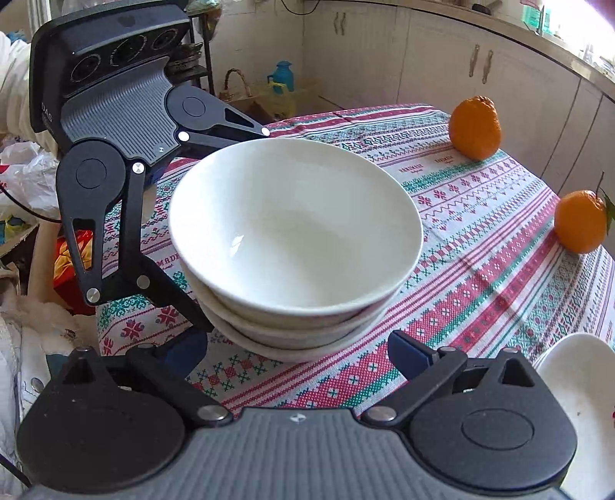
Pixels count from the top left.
<question>Can you tell how far pixel <129, 313> is from the camera? Measure in mm. A rough figure will do. Say it as you would aloud.</question>
<answer>One hundred eighty-one millimetres</answer>
<question>What's the camera depth reading for pixel <287, 125>? Measure in mm. A rough figure will do. Say it as you would aloud.</question>
<answer>Three hundred sixty-one millimetres</answer>
<question>Given pixel <146, 129> and pixel <219, 486>, return the one farther from the camera.</question>
<answer>Pixel <146, 129></answer>
<question>When you look at this picture and think about how far things are from the camera, which would you say is nearer, pixel <74, 197> or pixel <302, 314>?</question>
<answer>Pixel <302, 314></answer>
<question>Let me know the depth of pixel <306, 20>. Measure in mm. A rough figure will do. Say it as you would aloud.</question>
<answer>One thousand two hundred ninety-three millimetres</answer>
